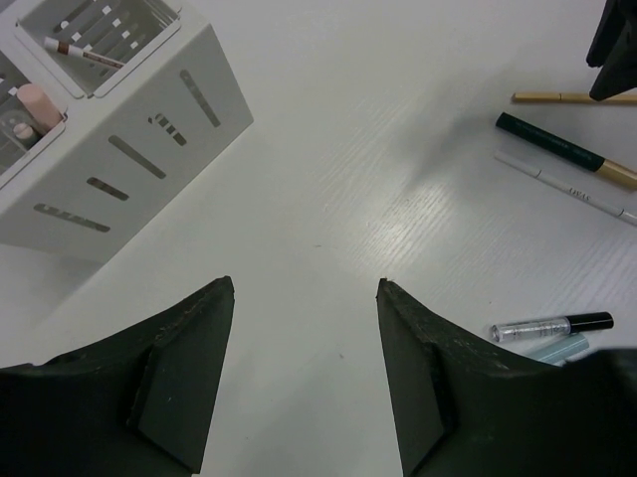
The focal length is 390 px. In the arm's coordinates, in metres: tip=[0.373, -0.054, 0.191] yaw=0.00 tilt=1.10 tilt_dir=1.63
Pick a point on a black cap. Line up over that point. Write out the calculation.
Black cap: at (591, 322)
Where the gripper would land: (338, 308)
Gap right in the image ≈ 0.198 m
Gap up in the image ≈ -0.014 m
Image right, in the arm's axes = (cos(yaw), sin(yaw)) = (cos(0.00), sin(0.00)) = (1.000, 0.000)
Image up, in the arm's axes = (-sin(yaw), cos(yaw)) = (0.000, 1.000)
Move = gap right · image right + gap up · image up = 0.198 · (1.000, 0.000) + (-0.014) · (0.000, 1.000) = (0.198, -0.014) m
Goal = tip + move = (0.373, -0.054) + (0.198, -0.014) = (0.571, -0.068) m
Length of the move = √(0.198² + (-0.014)²) = 0.198 m
Lined up already (within 0.02 m)? 0.198 ≥ 0.02, so no
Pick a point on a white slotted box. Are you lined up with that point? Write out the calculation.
White slotted box: at (146, 123)
Where the gripper would land: (338, 308)
Gap right in the image ≈ -0.119 m
Gap up in the image ≈ 0.118 m
Image right, in the arm's axes = (cos(yaw), sin(yaw)) = (cos(0.00), sin(0.00)) = (1.000, 0.000)
Image up, in the arm's axes = (-sin(yaw), cos(yaw)) = (0.000, 1.000)
Move = gap right · image right + gap up · image up = -0.119 · (1.000, 0.000) + 0.118 · (0.000, 1.000) = (-0.119, 0.118) m
Goal = tip + move = (0.373, -0.054) + (-0.119, 0.118) = (0.254, 0.064) m
Length of the move = √((-0.119)² + 0.118²) = 0.168 m
Lined up (within 0.02 m)? 0.168 ≥ 0.02, so no
